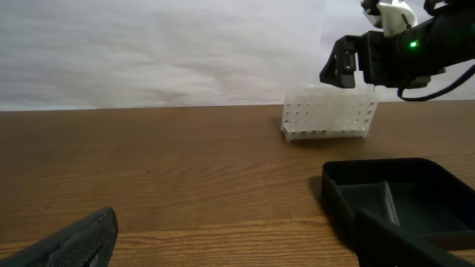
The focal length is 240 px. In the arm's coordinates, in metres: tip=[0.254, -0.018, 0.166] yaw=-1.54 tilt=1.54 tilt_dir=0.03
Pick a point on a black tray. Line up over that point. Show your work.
Black tray: at (404, 188)
Going straight down, the gripper lands: below the image
Gap right in the image ≈ 0.257 m
Gap up in the image ≈ 0.233 m
Image right, in the arm's axes = (cos(yaw), sin(yaw)) = (cos(-1.54), sin(-1.54)) = (0.031, -1.000)
Image up, in the arm's axes = (-sin(yaw), cos(yaw)) = (1.000, 0.031)
Move = gap right * image right + gap up * image up = 0.257 * (0.031, -1.000) + 0.233 * (1.000, 0.031) = (0.241, -0.250) m
Target = tip + move = (0.254, -0.018) + (0.241, -0.250) = (0.495, -0.268) m
Length of the move = sqrt(0.241^2 + (-0.250)^2) = 0.347 m
Already lined up (within 0.02 m)? 0.347 >= 0.02, so no
